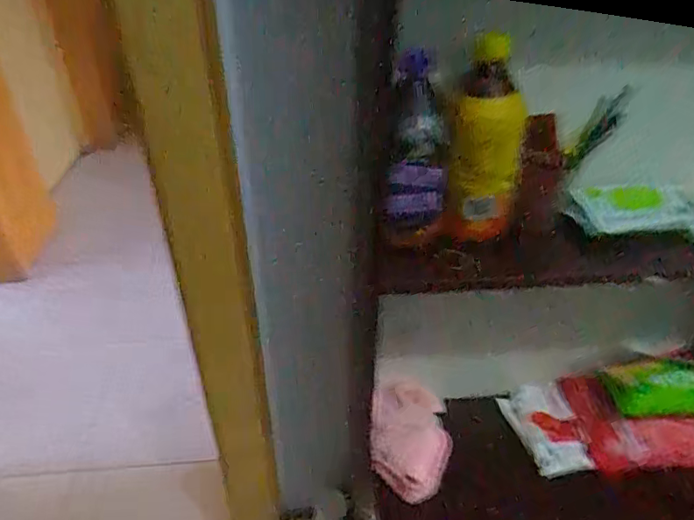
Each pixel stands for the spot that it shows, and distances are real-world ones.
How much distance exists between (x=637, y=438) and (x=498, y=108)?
22.00 inches

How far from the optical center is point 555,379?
873 millimetres

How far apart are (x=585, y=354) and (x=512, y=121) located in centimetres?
49.0

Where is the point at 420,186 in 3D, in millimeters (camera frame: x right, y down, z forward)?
(77, -77, 537)

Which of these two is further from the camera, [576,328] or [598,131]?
[576,328]

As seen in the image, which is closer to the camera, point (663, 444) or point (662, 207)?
point (662, 207)

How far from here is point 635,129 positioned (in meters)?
0.565

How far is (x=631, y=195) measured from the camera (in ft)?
2.047

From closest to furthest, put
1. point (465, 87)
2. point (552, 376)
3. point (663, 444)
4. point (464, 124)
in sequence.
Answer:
1. point (465, 87)
2. point (464, 124)
3. point (663, 444)
4. point (552, 376)

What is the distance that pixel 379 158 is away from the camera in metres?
0.537

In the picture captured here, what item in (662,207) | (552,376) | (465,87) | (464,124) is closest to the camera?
(465,87)

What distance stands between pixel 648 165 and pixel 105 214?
0.596 meters

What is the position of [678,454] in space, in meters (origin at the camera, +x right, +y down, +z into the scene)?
(0.498, 0.293, 0.766)

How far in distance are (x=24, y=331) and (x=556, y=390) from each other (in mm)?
796

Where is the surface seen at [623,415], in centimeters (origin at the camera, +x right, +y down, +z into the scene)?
(41.7, 23.4, 76.9)

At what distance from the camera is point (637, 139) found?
1.900 feet

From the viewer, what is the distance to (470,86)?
480 millimetres

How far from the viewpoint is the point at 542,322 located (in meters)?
0.811

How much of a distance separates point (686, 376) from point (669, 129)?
0.398m

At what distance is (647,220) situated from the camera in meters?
0.601

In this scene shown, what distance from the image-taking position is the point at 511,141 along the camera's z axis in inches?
22.38

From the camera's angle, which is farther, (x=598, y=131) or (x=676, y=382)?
(x=676, y=382)

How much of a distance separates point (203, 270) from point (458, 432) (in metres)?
0.614
